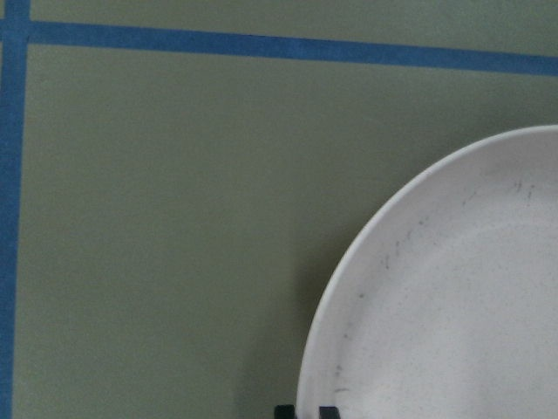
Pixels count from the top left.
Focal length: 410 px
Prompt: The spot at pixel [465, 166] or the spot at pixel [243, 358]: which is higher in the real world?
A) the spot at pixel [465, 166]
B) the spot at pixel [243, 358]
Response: A) the spot at pixel [465, 166]

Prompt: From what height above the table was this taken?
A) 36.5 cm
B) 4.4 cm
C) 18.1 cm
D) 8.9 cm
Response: C) 18.1 cm

